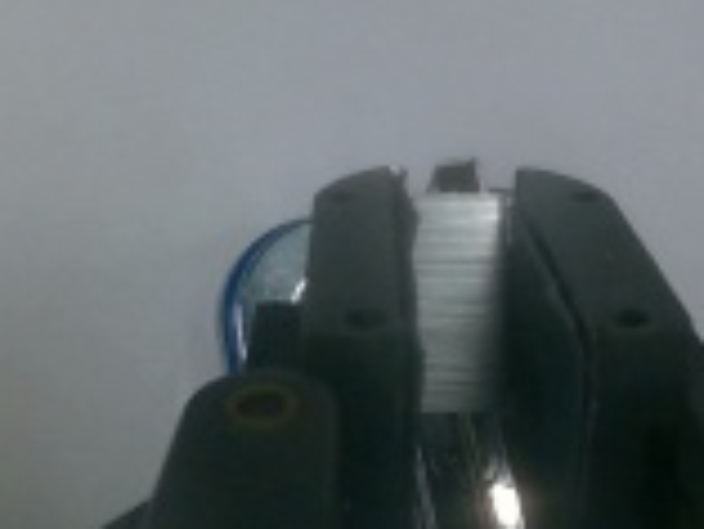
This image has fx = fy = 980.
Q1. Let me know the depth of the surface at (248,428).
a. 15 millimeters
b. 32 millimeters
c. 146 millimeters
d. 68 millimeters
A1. d

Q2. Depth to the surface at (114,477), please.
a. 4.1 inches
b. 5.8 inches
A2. b

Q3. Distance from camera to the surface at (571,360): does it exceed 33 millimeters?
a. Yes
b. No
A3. a

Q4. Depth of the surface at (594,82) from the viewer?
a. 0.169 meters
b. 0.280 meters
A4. a

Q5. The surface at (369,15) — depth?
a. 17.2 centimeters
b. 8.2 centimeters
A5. a

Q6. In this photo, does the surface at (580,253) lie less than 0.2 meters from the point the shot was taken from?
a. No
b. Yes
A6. b

